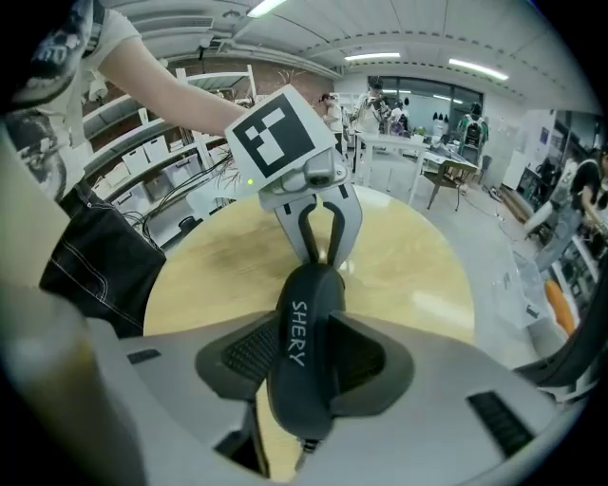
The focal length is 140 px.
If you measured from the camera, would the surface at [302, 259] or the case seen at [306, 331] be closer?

the case seen at [306, 331]

